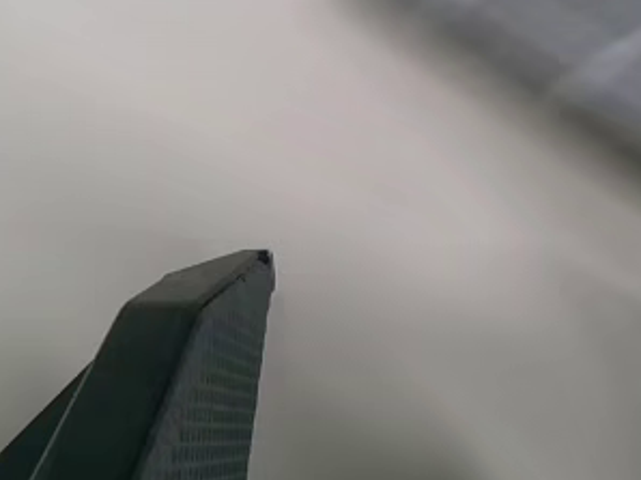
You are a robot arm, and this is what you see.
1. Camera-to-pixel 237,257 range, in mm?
101
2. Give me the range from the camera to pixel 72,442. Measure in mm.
66
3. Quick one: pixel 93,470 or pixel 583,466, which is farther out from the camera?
pixel 583,466
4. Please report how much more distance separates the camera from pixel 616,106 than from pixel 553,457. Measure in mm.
45
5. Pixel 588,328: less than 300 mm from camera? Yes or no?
yes
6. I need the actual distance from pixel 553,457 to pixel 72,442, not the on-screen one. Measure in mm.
66
